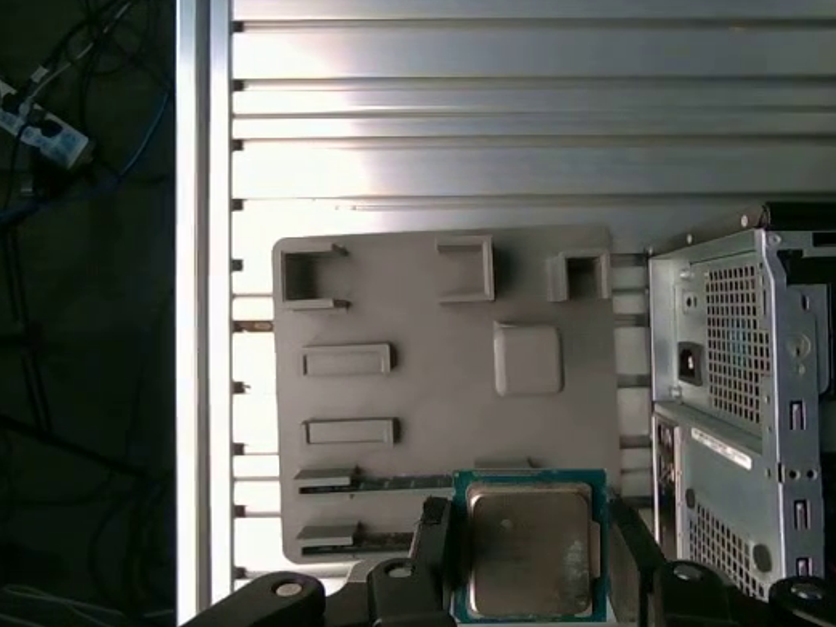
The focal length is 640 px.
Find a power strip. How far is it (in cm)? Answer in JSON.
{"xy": [61, 143], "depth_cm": 122.7}
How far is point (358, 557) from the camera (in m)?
0.383
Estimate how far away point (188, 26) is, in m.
0.418
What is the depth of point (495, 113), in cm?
42.3
